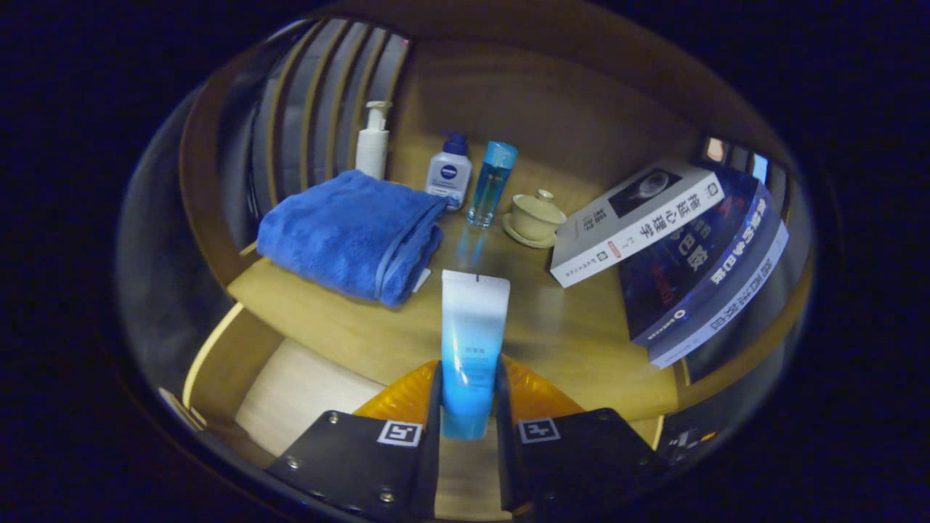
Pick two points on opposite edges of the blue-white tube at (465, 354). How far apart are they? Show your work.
True size ≈ 3.1 cm
Endpoints: (441, 354), (498, 355)
Size in pixels = sqrt((498 - 441)^2 + (355 - 354)^2) = 57 px
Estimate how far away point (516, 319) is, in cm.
21.9
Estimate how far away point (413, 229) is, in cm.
20.3
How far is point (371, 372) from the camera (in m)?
0.145
